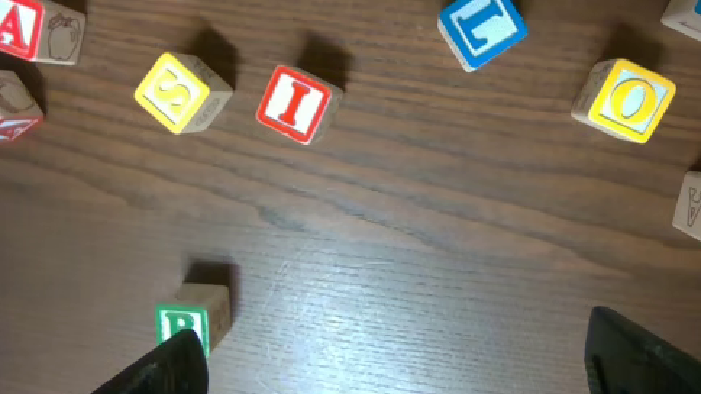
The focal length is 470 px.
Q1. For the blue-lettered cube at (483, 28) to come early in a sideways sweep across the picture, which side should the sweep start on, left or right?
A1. Right.

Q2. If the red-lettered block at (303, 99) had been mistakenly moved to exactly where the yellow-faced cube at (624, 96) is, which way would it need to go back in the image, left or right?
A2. Left.

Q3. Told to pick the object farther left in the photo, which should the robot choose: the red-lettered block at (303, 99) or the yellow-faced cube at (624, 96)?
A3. The red-lettered block.

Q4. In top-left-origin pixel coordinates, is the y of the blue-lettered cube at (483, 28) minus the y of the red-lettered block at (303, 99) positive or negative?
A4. Negative.

